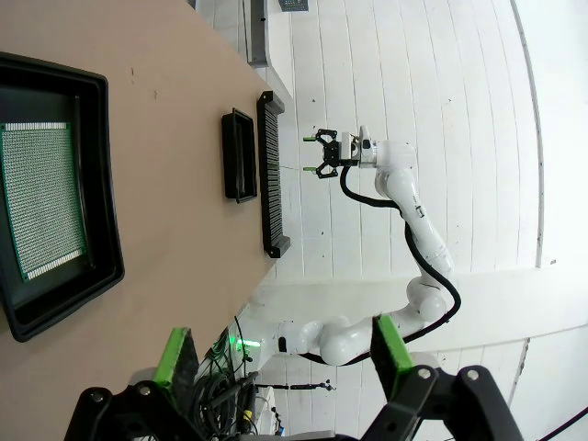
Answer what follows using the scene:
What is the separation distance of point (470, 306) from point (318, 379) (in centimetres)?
119.6

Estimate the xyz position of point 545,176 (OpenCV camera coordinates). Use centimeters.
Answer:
(171.5, -32.6, 178.2)

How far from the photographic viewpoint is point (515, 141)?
181.3cm

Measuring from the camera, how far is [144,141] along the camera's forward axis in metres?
0.362

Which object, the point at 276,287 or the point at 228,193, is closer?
the point at 228,193

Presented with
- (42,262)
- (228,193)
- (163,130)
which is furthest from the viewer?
(228,193)

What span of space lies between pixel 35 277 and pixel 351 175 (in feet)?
6.414

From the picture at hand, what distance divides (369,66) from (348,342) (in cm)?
170.8

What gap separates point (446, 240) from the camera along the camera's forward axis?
1.979 metres

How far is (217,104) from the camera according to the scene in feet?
1.946

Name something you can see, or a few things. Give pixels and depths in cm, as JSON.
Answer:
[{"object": "rack", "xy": [272, 175], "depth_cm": 96.7}]

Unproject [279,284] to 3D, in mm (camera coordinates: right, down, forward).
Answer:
(-88, 395, 2179)

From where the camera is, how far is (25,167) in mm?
190

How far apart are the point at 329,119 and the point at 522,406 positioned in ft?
8.881

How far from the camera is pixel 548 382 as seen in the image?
1885mm

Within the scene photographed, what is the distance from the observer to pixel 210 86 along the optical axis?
559 mm

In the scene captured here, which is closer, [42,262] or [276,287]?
[42,262]

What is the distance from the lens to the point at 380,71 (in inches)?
75.82
